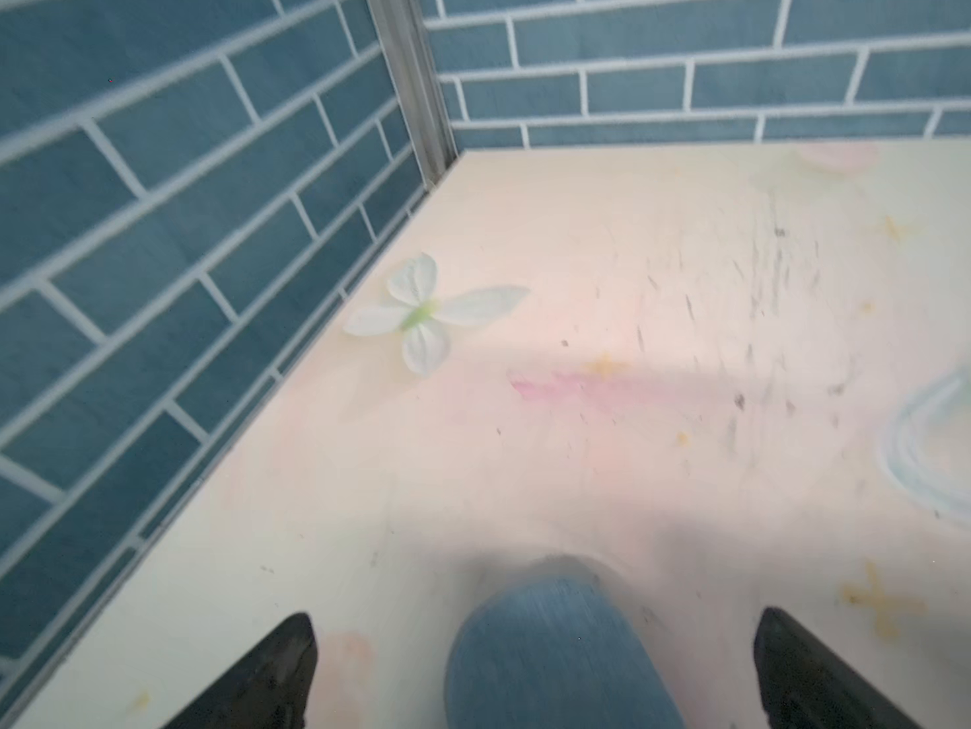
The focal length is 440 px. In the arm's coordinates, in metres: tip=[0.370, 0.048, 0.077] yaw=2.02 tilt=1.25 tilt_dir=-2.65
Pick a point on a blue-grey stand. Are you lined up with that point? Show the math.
Blue-grey stand: at (559, 667)
Spot straight below the gripper: (544, 678)
Gap right in the image: about 0.004 m
Gap up in the image: about 0.003 m
Image right, in the arm's axes = (cos(yaw), sin(yaw)) = (cos(2.02), sin(2.02)) = (-0.434, 0.901)
Image up, in the arm's axes = (-sin(yaw), cos(yaw)) = (-0.901, -0.434)
Move = gap right * image right + gap up * image up = 0.004 * (-0.434, 0.901) + 0.003 * (-0.901, -0.434) = (-0.004, 0.002) m
New position = tip + move = (0.370, 0.048) + (-0.004, 0.002) = (0.366, 0.050) m
Length of the move = sqrt((-0.004)^2 + 0.002^2) = 0.004 m
Lined up (within 0.02 m)? 0.004 < 0.02, so yes
